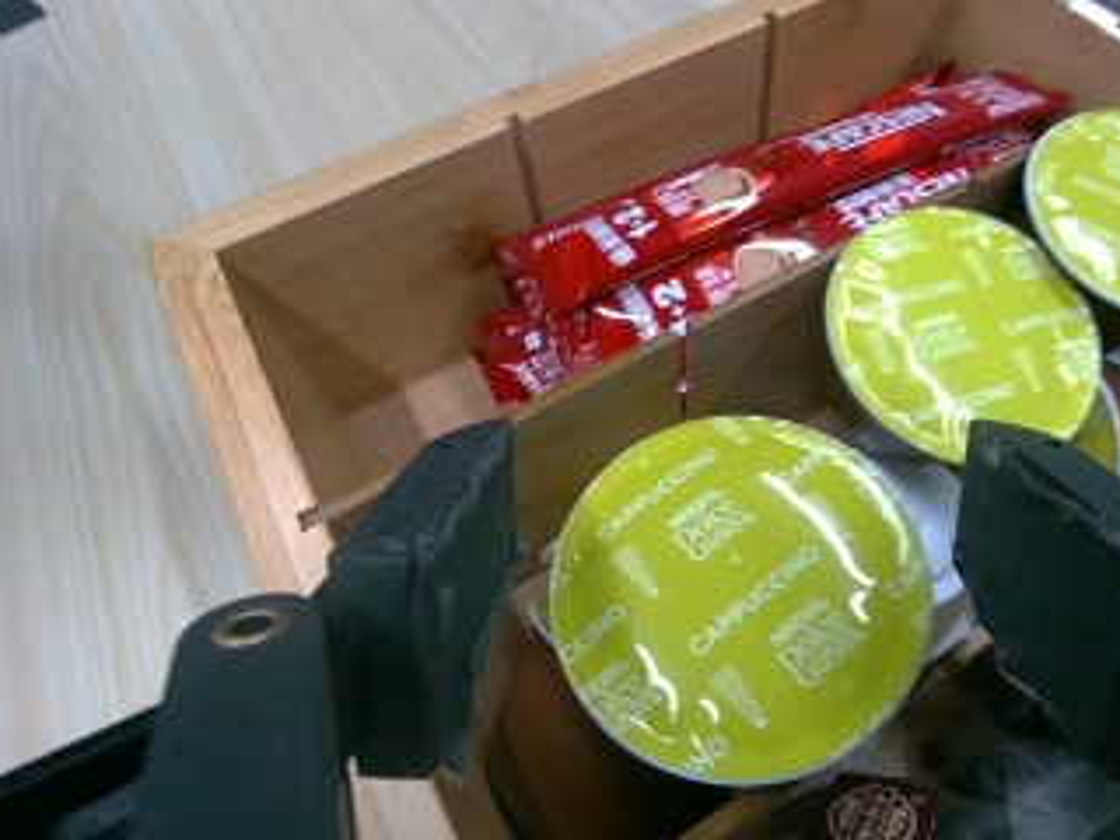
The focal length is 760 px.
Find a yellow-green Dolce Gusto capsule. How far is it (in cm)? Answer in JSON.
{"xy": [740, 603], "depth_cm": 10.2}
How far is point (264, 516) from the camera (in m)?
0.12
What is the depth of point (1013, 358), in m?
0.14
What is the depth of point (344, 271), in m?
0.17
